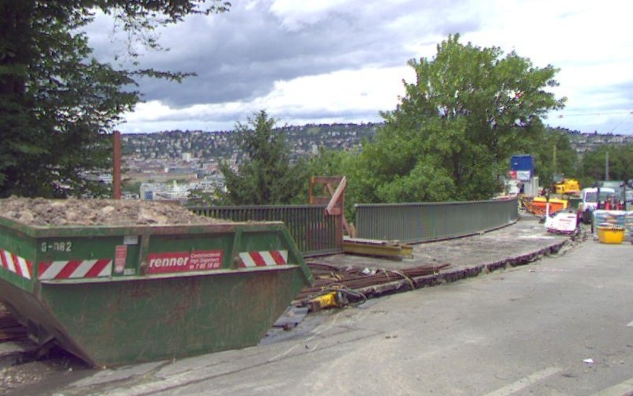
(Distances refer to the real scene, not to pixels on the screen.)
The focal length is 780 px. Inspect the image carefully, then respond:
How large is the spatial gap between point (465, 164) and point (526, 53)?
6416 mm

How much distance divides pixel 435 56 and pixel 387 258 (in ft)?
90.0

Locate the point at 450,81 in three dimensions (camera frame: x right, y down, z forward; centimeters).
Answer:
(658, -566, 4155)

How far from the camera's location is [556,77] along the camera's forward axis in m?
42.8

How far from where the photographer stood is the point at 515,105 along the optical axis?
40.0 meters

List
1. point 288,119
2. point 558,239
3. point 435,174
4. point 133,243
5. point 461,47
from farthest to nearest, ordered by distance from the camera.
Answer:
point 288,119 > point 461,47 > point 435,174 > point 558,239 > point 133,243

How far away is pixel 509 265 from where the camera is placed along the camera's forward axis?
59.6 ft

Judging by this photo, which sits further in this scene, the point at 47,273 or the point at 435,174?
the point at 435,174

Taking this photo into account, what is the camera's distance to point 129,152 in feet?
49.9

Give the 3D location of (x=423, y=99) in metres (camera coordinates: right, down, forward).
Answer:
(5.30, -4.81, 41.77)

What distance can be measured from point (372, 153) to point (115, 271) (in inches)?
1331

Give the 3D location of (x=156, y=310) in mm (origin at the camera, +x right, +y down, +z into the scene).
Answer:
(-1459, 990, 7042)

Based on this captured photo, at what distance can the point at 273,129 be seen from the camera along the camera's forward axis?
43402 millimetres

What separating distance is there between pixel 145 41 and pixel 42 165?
607cm

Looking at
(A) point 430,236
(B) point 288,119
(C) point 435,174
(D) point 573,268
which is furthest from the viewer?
(B) point 288,119

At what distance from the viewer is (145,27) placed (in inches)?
674

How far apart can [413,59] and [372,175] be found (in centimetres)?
686

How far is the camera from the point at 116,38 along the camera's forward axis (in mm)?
17196

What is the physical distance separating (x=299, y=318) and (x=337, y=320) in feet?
1.43

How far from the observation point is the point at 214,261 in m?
7.47

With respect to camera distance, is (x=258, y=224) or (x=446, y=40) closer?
(x=258, y=224)

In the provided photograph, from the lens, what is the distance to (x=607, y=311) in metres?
10.8

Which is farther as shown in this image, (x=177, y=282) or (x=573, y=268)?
(x=573, y=268)
